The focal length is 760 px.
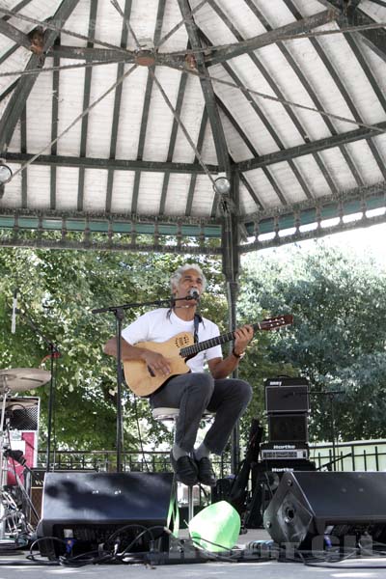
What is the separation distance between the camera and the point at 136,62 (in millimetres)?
5594

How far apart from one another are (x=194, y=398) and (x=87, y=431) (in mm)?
11362

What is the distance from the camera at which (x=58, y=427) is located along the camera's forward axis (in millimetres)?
15023

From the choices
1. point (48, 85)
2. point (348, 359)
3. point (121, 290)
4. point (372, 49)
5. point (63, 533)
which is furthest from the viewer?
point (348, 359)

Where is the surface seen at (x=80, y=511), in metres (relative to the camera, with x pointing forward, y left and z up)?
(3.23, 0.48, -0.94)

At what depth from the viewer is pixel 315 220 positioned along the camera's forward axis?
7.59 m

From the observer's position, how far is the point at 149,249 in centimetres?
778

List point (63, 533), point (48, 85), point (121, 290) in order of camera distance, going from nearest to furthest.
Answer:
point (63, 533) < point (48, 85) < point (121, 290)

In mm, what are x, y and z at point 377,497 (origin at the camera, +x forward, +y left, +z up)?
(3232, -783, -881)

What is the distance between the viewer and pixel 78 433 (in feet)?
49.8

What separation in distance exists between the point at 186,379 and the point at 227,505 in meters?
0.85

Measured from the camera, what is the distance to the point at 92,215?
790cm

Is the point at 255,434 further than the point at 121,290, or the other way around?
the point at 121,290

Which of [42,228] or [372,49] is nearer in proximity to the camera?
[372,49]

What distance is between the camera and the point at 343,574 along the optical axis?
8.43 ft

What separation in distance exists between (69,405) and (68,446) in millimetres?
1710

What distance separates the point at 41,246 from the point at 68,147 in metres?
1.04

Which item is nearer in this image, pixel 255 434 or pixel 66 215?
pixel 255 434

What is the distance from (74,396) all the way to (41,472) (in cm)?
794

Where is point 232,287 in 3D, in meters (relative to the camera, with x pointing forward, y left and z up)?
(7.61, -0.39, 0.02)

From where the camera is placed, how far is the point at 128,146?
7.71 m

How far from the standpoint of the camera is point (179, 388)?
171 inches

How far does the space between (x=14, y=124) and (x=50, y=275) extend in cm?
740
